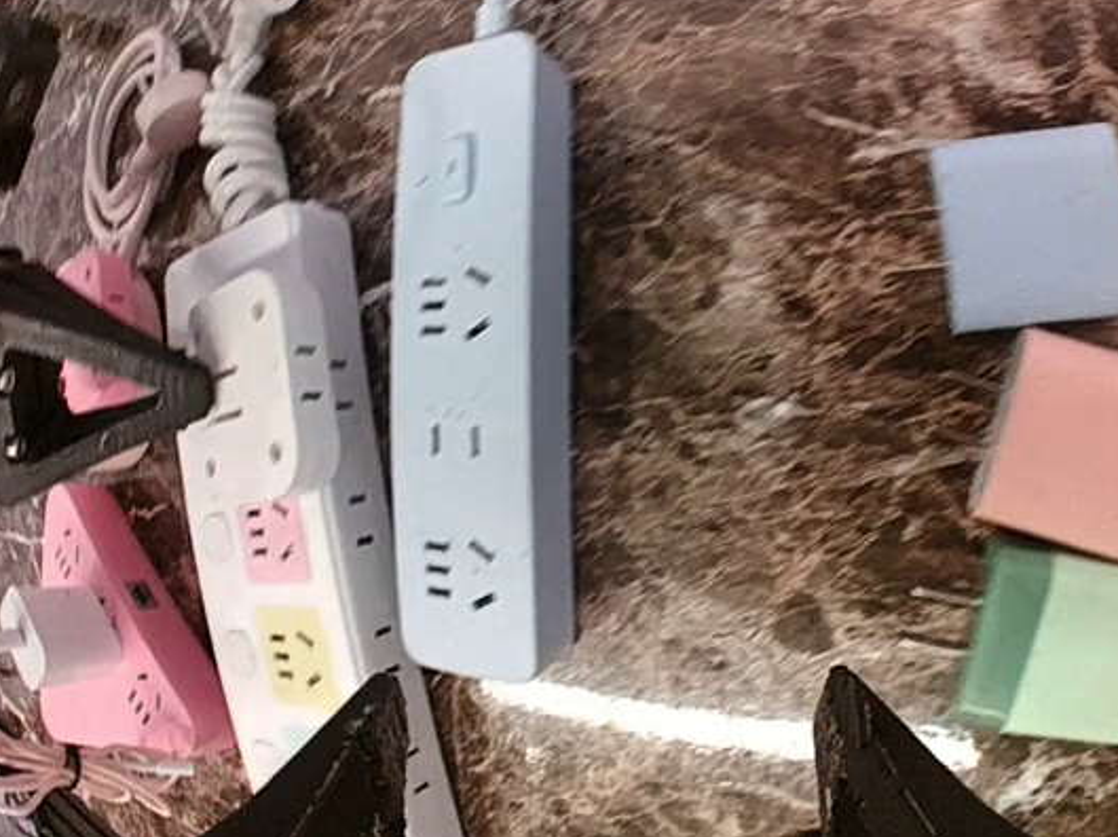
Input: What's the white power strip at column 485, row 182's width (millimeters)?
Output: 48 millimeters.
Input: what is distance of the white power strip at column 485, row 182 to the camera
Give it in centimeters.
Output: 18.2 centimeters.
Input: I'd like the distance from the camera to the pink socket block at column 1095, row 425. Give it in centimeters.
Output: 12.2 centimeters.
